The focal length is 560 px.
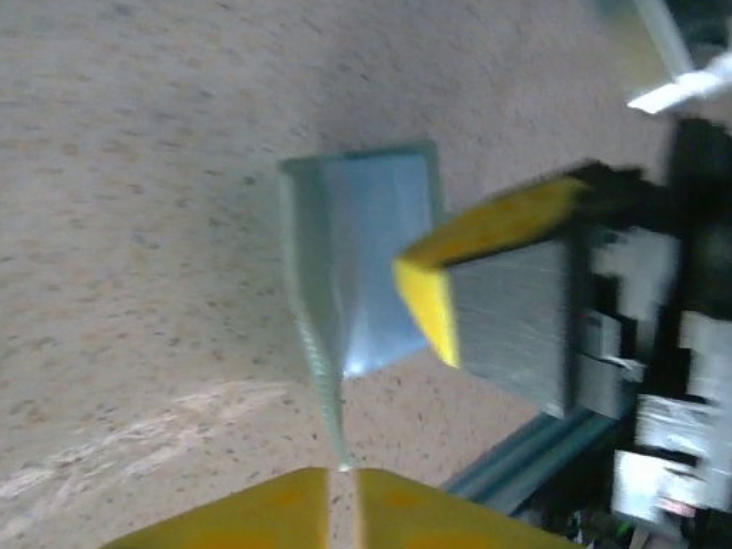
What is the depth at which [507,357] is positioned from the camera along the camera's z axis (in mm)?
159

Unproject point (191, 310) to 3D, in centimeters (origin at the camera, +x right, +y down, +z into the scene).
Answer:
(-6.8, 1.4, 21.4)

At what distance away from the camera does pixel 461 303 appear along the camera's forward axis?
158 millimetres

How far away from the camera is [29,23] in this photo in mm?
172

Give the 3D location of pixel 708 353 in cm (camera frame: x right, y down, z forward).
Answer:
(7.0, 1.6, 11.6)

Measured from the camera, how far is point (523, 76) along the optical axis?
1.102 ft

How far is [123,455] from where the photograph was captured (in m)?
0.202

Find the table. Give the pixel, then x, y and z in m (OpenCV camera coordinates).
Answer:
(49, 162), at (-0.105, -0.037, 0.178)

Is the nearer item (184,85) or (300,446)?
(184,85)

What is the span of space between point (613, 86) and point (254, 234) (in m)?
0.300

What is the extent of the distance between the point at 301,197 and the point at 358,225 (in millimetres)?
32

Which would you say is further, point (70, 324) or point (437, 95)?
point (437, 95)

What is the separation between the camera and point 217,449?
226mm

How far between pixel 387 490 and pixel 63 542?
170mm

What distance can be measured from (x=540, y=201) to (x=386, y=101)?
0.128 metres

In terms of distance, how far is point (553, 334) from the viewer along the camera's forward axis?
0.485 feet

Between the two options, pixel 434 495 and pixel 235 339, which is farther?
pixel 235 339

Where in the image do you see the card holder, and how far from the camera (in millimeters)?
[370, 242], 261 millimeters

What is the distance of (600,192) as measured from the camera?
0.151 metres
